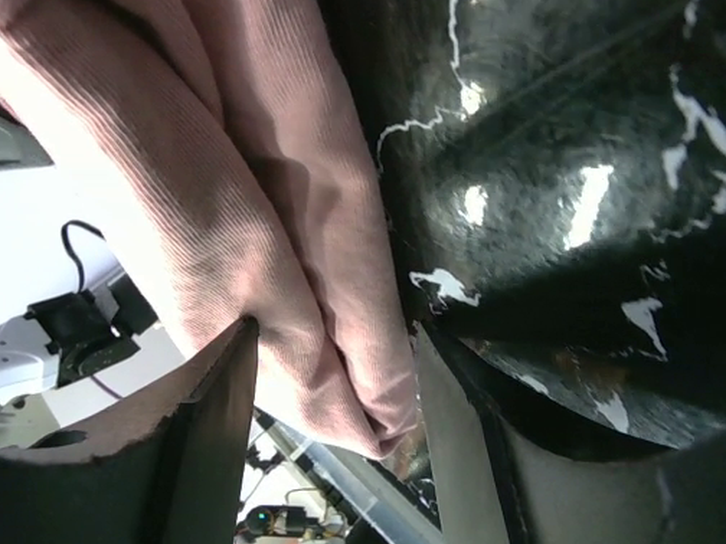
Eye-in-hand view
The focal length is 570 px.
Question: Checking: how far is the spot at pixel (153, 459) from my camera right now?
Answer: About 67 mm

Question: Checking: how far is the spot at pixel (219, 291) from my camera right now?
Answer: About 134 mm

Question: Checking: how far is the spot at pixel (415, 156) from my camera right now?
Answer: About 101 mm

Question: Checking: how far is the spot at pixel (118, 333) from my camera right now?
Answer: About 581 mm

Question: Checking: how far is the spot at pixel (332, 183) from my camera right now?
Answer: About 114 mm

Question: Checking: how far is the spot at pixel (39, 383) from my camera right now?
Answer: About 535 mm

